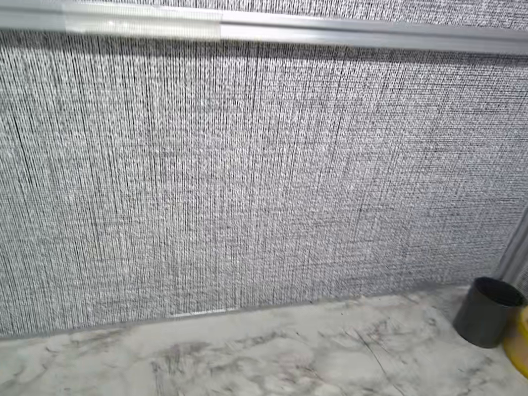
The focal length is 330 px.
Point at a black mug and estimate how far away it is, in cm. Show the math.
Pixel: (493, 303)
Edge pixels: (467, 340), (507, 282)
Apparent size = √((507 - 467)² + (340 - 282)²) = 70 px
True size ≈ 12.5 cm
Depth = focal length · true size / apparent size = 330 · 12.5 / 70 = 58.9 cm
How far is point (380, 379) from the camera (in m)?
0.546
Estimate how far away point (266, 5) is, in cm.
44.9
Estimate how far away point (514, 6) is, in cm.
51.3
